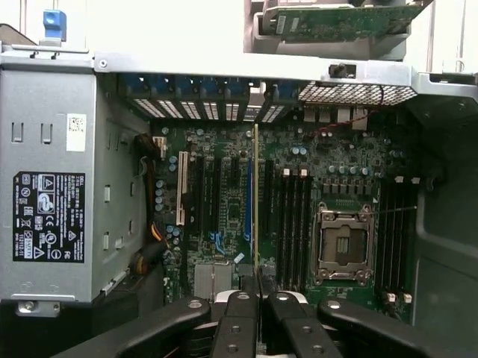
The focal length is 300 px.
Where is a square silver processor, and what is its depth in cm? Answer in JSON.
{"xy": [342, 247], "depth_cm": 35.9}
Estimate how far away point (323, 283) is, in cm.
36.2
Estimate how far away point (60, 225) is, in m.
0.207
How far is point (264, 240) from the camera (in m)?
0.359
